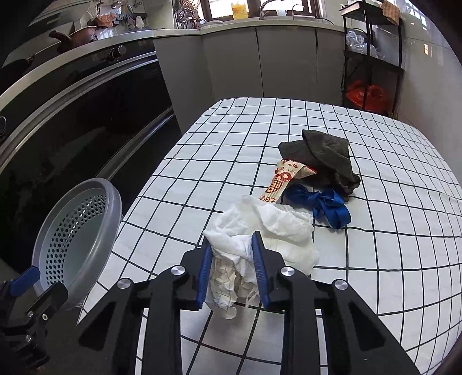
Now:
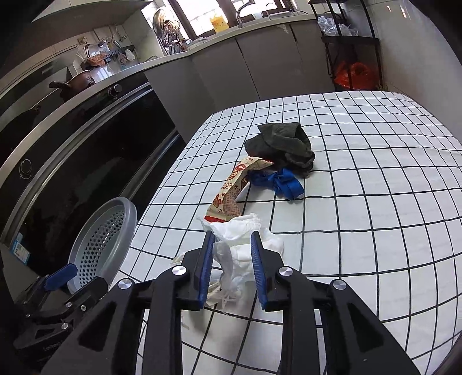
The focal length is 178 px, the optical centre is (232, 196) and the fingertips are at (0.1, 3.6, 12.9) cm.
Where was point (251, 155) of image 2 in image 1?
[293, 160]
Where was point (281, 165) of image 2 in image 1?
[322, 182]
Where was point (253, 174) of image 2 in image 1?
[292, 187]
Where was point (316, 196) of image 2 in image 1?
[357, 228]
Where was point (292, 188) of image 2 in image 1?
[340, 216]
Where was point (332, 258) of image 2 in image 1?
[371, 297]
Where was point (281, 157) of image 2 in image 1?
[326, 174]
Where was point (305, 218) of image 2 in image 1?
[349, 253]
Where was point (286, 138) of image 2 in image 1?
[339, 155]
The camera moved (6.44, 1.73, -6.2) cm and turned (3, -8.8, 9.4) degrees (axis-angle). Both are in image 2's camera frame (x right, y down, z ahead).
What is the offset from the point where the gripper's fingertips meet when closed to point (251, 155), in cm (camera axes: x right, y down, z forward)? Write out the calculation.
Same point in image 1: (293, 160)
Lens distortion: small
With the camera's turn undone = (293, 160) rotated by (-3, 8.8, -9.4) degrees = (318, 155)
Disparity in x = 318 − 251 = 67 px
Pixels from centre = 318 − 232 = 86 px
Depth = (focal length × move right − pixels from centre × move ahead) / disparity = (178 × 6.44 − 86 × (-6.2)) / 67 = (1146.32 − (-533.2)) / 67 = 1679.52 / 67 = 25.1 cm
Right of the camera ≈ 2.9 cm
Down from the camera ≈ -6.0 cm
From the fingertips = (right, down, depth) − fingertips = (2.9, -6.0, 25.1) − (0.1, 3.6, 12.9) = (2.8, -9.6, 12.2) cm
Is that point where the fingertips would close? no
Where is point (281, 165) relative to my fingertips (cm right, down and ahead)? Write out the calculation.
Same point in image 1: (322, 182)
Lens distortion: too large to triangulate
Estimated depth ≈ 23.0 cm
Right of the camera ≈ 6.6 cm
Down from the camera ≈ -4.3 cm
From the fingertips = (right, down, depth) − fingertips = (6.6, -4.3, 23.0) − (0.1, 3.6, 12.9) = (6.5, -7.9, 10.1) cm
Is that point where the fingertips would close? no
